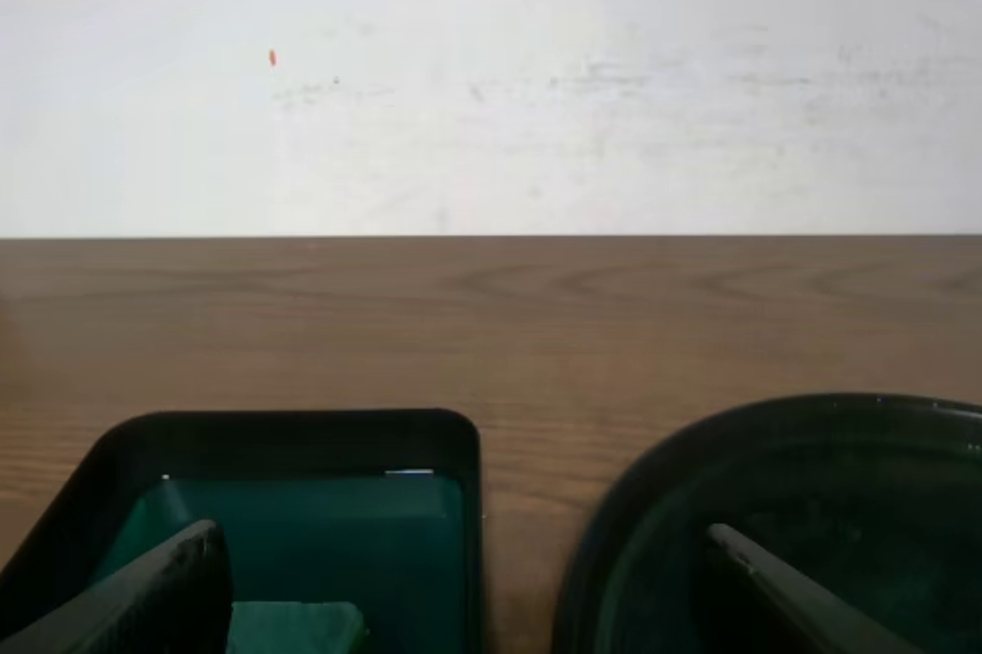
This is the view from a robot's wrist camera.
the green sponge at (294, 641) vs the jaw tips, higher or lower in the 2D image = lower
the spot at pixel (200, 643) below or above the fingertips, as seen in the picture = below
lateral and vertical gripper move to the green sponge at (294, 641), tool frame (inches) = 2.4 to the left / 5.1 down
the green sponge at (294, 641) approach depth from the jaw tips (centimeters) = 8.5
